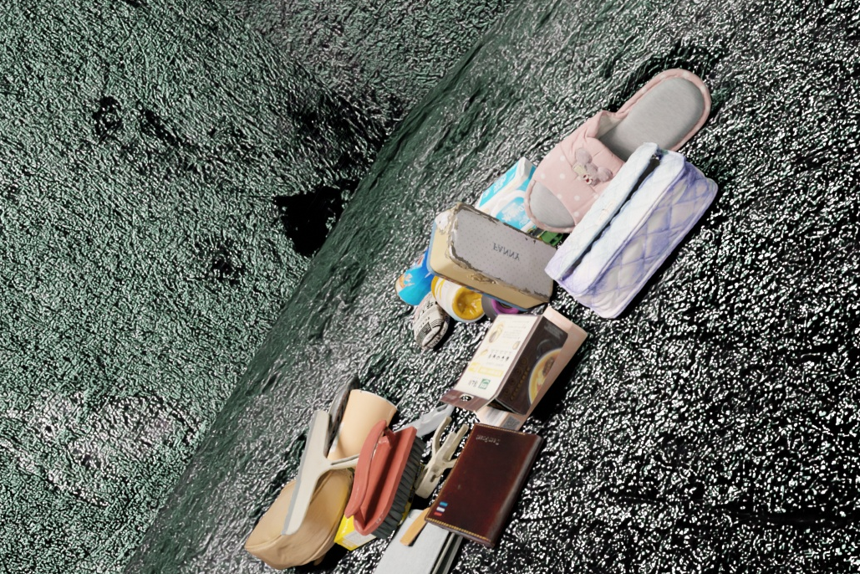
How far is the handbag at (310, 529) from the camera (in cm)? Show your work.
Opposite edges: (347, 469), (274, 568)
True size ≈ 18.1 cm
Apparent size = √((347 − 274)² + (568 − 469)²) = 123 px
Focal length ≈ 770 px
Depth = focal length × true size / apparent size = 770 × 18.1 / 123 = 113.3 cm
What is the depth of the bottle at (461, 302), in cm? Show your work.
Opposite edges: (431, 292), (484, 313)
True size ≈ 9.1 cm
Apparent size = √((484 − 431)² + (313 − 292)²) = 57 px
Depth = focal length × true size / apparent size = 770 × 9.1 / 57 = 122.9 cm
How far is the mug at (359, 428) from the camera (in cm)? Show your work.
Opposite edges: (360, 389), (335, 460)
True size ≈ 11.7 cm
Apparent size = √((360 − 335)² + (460 − 389)²) = 75 px
Depth = focal length × true size / apparent size = 770 × 11.7 / 75 = 120.1 cm
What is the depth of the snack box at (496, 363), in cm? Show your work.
Opposite edges: (539, 315), (472, 410)
True size ≈ 12.9 cm
Apparent size = √((539 − 472)² + (410 − 315)²) = 116 px
Depth = focal length × true size / apparent size = 770 × 12.9 / 116 = 85.6 cm
